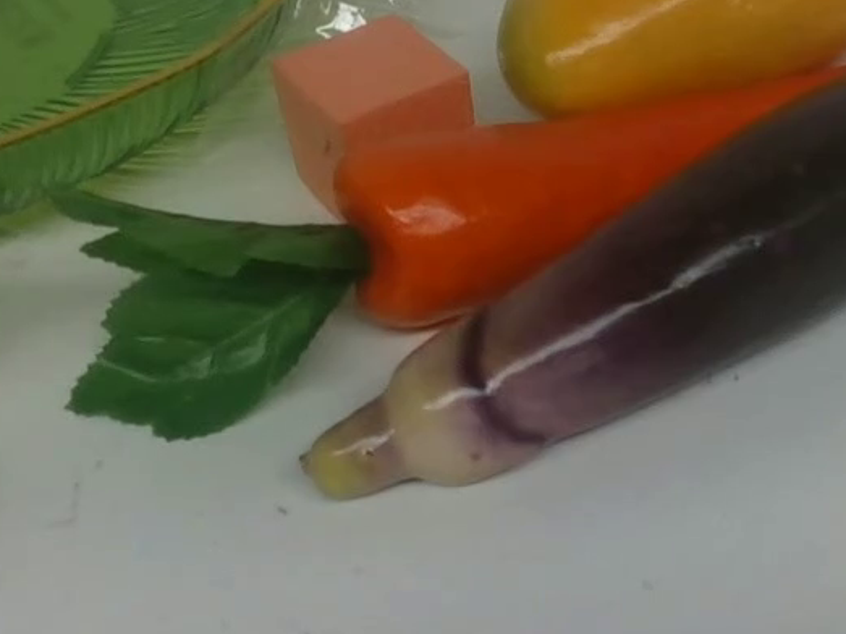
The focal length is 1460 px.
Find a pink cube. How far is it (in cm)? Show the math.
Location: (376, 86)
Edges: (291, 144), (441, 48)
Size in pixels = sqrt((441 - 291)^2 + (144 - 48)^2) = 178 px
True size ≈ 4.4 cm
Depth = focal length * true size / size in pixels = 1460 * 4.4 / 178 = 36.1 cm
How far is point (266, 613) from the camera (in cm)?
27.2
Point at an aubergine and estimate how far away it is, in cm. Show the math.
Location: (837, 186)
Edges: (602, 228), (701, 377)
Size in pixels = sqrt((701 - 602)^2 + (377 - 228)^2) = 179 px
True size ≈ 3.6 cm
Depth = focal length * true size / size in pixels = 1460 * 3.6 / 179 = 29.4 cm
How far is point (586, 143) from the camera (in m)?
0.326
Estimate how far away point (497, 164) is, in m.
0.315
